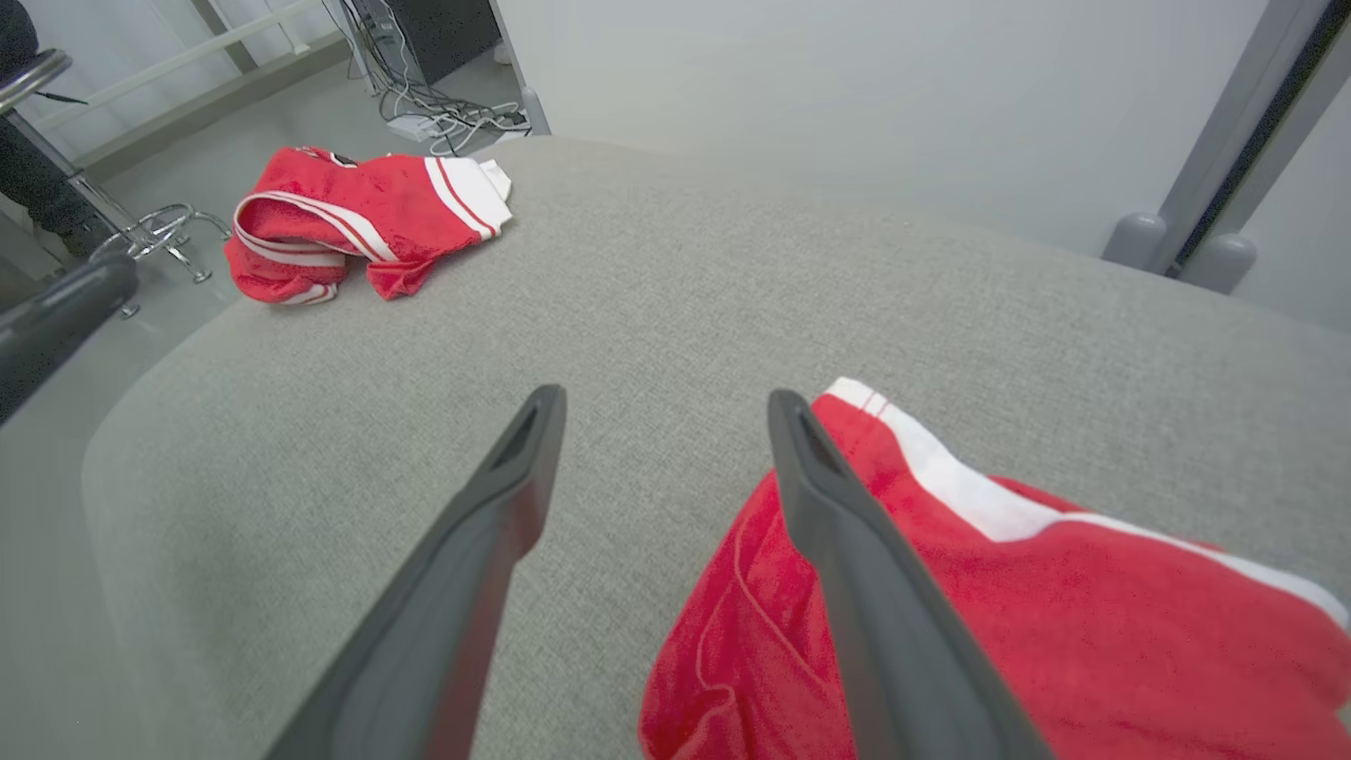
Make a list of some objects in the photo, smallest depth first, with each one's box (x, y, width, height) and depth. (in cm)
- red cloth: [225, 148, 286, 157]; 34.7 cm
- metal stool: [0, 50, 231, 234]; 125.7 cm

